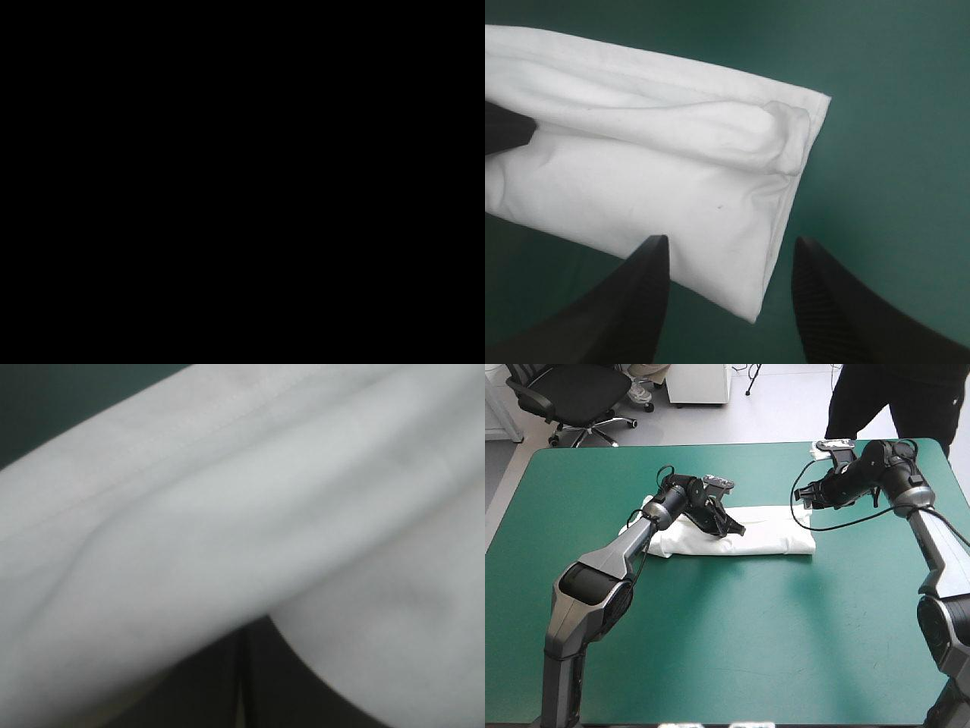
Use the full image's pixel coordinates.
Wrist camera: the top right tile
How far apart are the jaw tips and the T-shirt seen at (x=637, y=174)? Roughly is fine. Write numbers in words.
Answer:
One hundred forty-four millimetres.
